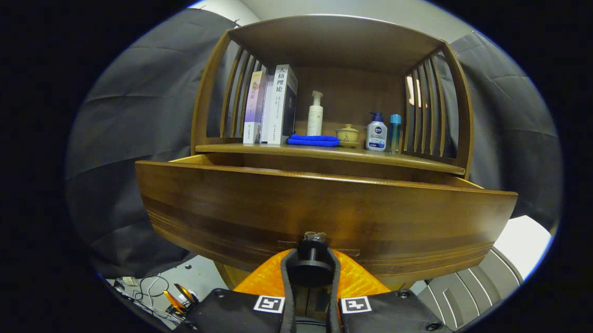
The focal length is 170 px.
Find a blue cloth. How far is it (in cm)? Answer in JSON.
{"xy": [322, 140], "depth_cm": 43.9}
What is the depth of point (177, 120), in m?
0.62
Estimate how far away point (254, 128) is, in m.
0.40
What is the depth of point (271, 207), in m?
0.15
